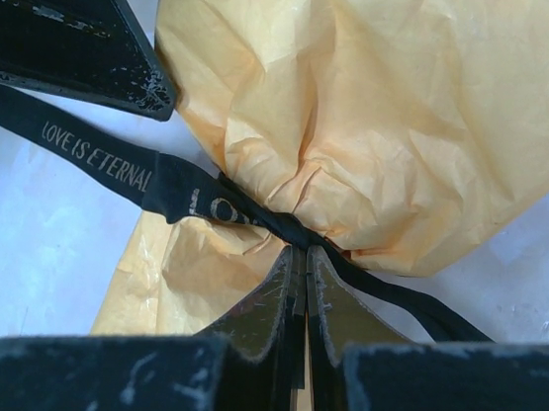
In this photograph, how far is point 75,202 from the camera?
0.809 ft

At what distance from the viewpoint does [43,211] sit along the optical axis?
10.07 inches

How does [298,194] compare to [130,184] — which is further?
[130,184]

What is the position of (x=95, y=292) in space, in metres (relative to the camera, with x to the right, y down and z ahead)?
(-0.094, 0.046, 0.237)

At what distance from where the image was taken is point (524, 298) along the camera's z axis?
6.09 inches

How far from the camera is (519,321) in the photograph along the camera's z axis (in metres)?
0.155

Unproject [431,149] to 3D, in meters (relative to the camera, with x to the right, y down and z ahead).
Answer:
(0.046, -0.016, 0.121)

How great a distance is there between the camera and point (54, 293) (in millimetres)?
248

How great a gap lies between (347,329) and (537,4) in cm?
9.4

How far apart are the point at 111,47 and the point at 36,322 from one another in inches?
7.04

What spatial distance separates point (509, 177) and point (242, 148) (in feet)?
0.274

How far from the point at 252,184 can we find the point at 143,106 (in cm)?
5.0

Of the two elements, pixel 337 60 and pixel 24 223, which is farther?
pixel 24 223

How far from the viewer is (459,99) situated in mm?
113

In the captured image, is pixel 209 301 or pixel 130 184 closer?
pixel 209 301

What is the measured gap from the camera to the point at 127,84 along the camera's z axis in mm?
151

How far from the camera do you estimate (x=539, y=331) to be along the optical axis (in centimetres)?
15.2

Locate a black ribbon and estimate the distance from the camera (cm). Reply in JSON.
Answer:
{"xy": [95, 158], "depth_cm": 23.0}
